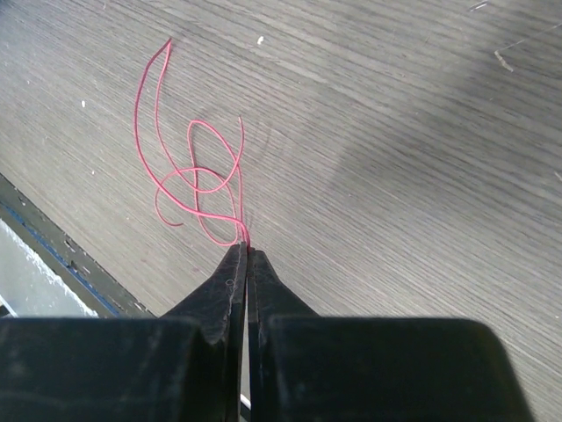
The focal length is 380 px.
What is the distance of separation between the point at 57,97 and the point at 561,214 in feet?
1.09

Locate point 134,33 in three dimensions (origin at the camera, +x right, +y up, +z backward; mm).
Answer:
(-85, 102, -213)

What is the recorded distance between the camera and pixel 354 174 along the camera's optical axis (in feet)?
0.58

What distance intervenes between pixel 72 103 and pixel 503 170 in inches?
11.38

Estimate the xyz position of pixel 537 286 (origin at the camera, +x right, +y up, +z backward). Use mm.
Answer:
(99, -29, -153)

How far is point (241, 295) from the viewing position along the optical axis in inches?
3.74

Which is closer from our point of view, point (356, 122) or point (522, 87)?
point (522, 87)

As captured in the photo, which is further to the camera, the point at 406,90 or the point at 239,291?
the point at 406,90

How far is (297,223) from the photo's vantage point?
0.686 feet

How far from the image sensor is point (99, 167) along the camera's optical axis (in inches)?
11.97

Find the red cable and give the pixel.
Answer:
(189, 170)

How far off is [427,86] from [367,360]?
0.13 meters

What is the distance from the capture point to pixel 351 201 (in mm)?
183

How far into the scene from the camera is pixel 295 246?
0.714 feet

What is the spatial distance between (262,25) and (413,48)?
67mm

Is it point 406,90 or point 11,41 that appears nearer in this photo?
point 406,90

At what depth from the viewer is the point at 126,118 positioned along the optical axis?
0.25 meters

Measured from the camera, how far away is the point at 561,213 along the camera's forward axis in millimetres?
138
